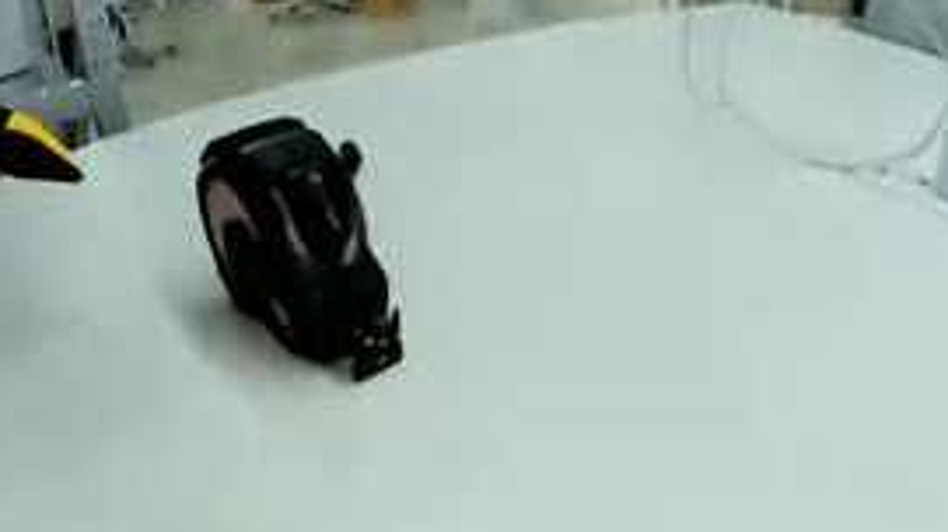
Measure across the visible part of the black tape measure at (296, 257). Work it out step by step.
Actual size ≈ 9.8 cm
Opposite edges: (265, 124), (322, 363)
Size in pixels = √((322 - 265)² + (363 - 124)²) = 246 px
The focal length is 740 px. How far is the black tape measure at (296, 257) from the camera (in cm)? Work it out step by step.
Depth = focal length × actual size / size in pixels = 740 × 9.8 / 246 = 29.5 cm
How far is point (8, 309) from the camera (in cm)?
36.1
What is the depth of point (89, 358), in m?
0.314
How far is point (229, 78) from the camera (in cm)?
345.5
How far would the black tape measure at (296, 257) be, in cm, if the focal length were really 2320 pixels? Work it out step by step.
Depth = focal length × actual size / size in pixels = 2320 × 9.8 / 246 = 92.4 cm
